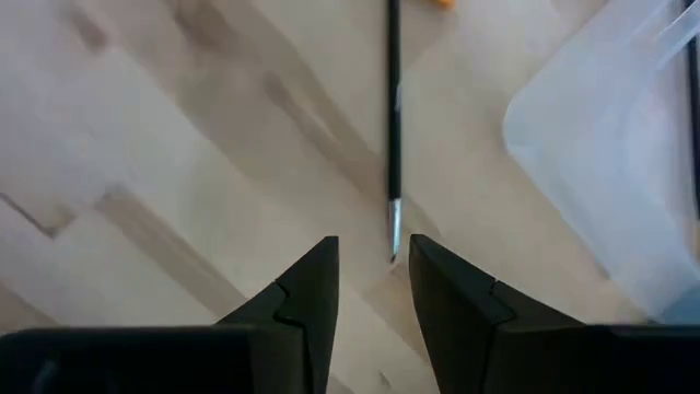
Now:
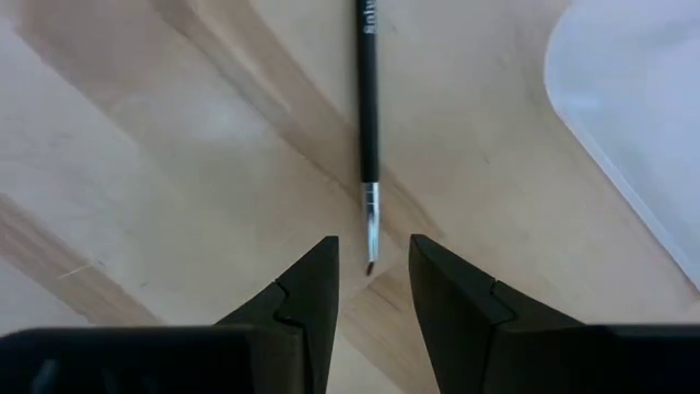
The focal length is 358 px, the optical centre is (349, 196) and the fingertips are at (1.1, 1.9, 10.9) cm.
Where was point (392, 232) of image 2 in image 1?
[406, 231]
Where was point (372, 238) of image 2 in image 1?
[396, 235]
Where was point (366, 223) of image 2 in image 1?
[392, 225]
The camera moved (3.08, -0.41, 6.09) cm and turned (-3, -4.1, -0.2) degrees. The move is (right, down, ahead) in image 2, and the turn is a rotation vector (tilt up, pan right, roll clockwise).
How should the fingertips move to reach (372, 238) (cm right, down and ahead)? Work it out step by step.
In image 1: (396, 235)
Lens distortion: small
Corrected for the turn = (396, 235) rotated by (3, 4.1, 0.2) degrees = (422, 217)
Disparity in x = 422 − 372 = 50 px
Pixels from centre = 422 − 349 = 73 px
Depth = (focal length × move right − pixels from centre × move ahead) / disparity = (358 × 3.08 − 73 × 6.09) / 50 = (1102.64 − 444.57) / 50 = 658.07 / 50 = 13.2 cm
Right of the camera = (x − centre x) × depth / focal length = (372 − 349) × 13.2 / 358 = 0.8 cm
Down from the camera = (y − centre y) × depth / focal length = (238 − 196) × 13.2 / 358 = 1.5 cm
Offset = (right, down, depth) − fingertips = (0.8, 1.5, 13.2) − (1.1, 1.9, 10.9) = (-0.3, -0.4, 2.3) cm
Between the fingers? no
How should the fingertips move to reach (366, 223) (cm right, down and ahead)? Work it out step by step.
In image 1: (392, 225)
Lens distortion: small
Corrected for the turn = (392, 225) rotated by (3, 4.1, 0.2) degrees = (418, 207)
Disparity in x = 418 − 366 = 52 px
Pixels from centre = 418 − 349 = 69 px
Depth = (focal length × move right − pixels from centre × move ahead) / disparity = (358 × 3.08 − 69 × 6.09) / 52 = (1102.64 − 420.21) / 52 = 682.43 / 52 = 13.1 cm
Right of the camera = (x − centre x) × depth / focal length = (366 − 349) × 13.1 / 358 = 0.6 cm
Down from the camera = (y − centre y) × depth / focal length = (223 − 196) × 13.1 / 358 = 1.0 cm
Offset = (right, down, depth) − fingertips = (0.6, 1.0, 13.1) − (1.1, 1.9, 10.9) = (-0.5, -0.9, 2.2) cm
Between the fingers? no
